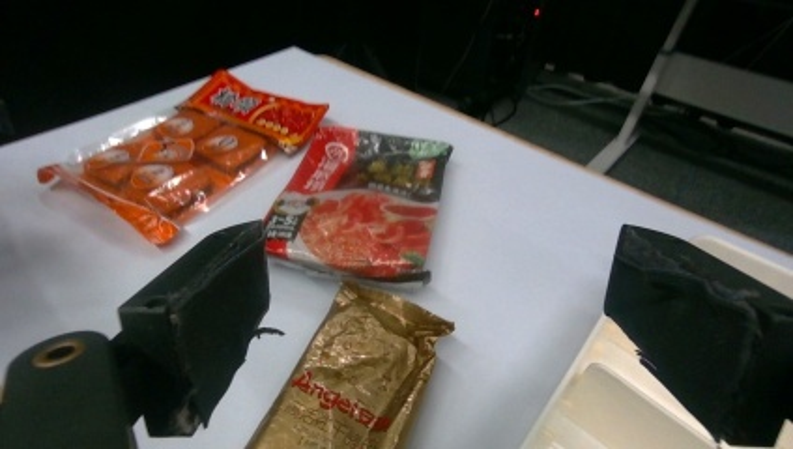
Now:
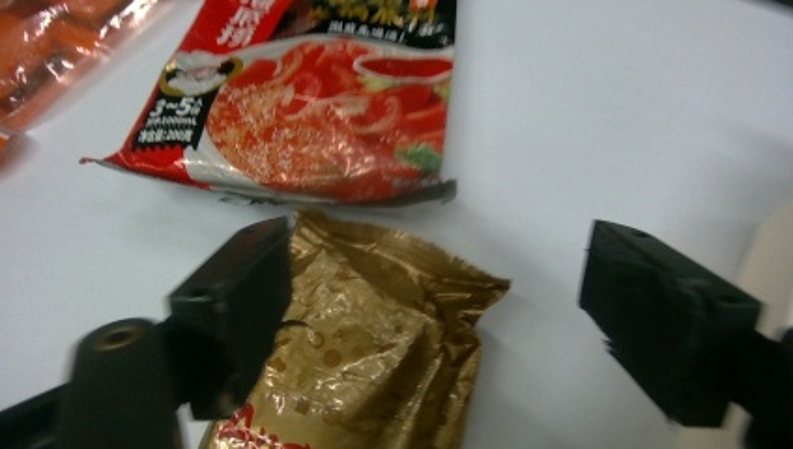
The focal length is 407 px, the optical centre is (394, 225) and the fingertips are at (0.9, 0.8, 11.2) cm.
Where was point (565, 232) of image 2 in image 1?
[494, 311]
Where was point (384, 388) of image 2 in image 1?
[381, 373]
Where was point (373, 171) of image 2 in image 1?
[386, 262]
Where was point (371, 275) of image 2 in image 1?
[379, 318]
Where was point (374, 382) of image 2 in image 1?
[376, 370]
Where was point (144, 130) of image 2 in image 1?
[266, 230]
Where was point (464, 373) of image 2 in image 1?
[425, 369]
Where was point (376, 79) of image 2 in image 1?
[392, 215]
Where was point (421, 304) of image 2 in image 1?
[406, 336]
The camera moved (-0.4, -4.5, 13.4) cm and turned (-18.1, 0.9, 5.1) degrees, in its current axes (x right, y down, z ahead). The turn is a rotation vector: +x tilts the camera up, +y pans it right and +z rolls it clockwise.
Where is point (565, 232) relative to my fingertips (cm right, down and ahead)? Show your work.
Same point in image 1: (494, 311)
Lens distortion: small
Corrected for the turn = (494, 311) rotated by (18.1, -0.9, -5.1) degrees = (487, 172)
Disparity in x = 487 − 565 = -78 px
Pixels from centre = 487 − 394 = 93 px
Depth = (focal length × move right − pixels from centre × move ahead) ÷ disparity = (407 × (-0.4) − 93 × 13.4) ÷ (-78) = (-162.8 − 1246.2) ÷ (-78) = -1409 ÷ (-78) = 18.1 cm
Right of the camera = (x − centre x) × depth ÷ focal length = (565 − 394) × 18.1 ÷ 407 = 7.6 cm
Down from the camera = (y − centre y) × depth ÷ focal length = (232 − 225) × 18.1 ÷ 407 = 0.3 cm
Offset = (right, down, depth) − fingertips = (7.6, 0.3, 18.1) − (0.9, 0.8, 11.2) = (6.7, -0.5, 6.9) cm
Would closing now pinch that exact spot? no
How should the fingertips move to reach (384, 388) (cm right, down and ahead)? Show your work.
Same point in image 1: (381, 373)
Lens distortion: small
Corrected for the turn = (381, 373) rotated by (18.1, -0.9, -5.1) degrees = (382, 239)
Disparity in y = 239 − 388 = -149 px
Pixels from centre = 239 − 225 = 14 px
Depth = (focal length × move down − pixels from centre × move ahead) ÷ disparity = (407 × (-4.5) − 14 × 13.4) ÷ (-149) = (-1831.5 − 187.6) ÷ (-149) = -2019.1 ÷ (-149) = 13.6 cm
Right of the camera = (x − centre x) × depth ÷ focal length = (384 − 394) × 13.6 ÷ 407 = -0.3 cm
Down from the camera = (y − centre y) × depth ÷ focal length = (388 − 225) × 13.6 ÷ 407 = 5.4 cm
Offset = (right, down, depth) − fingertips = (-0.3, 5.4, 13.6) − (0.9, 0.8, 11.2) = (-1.2, 4.6, 2.4) cm
Would closing now pinch that exact spot? no
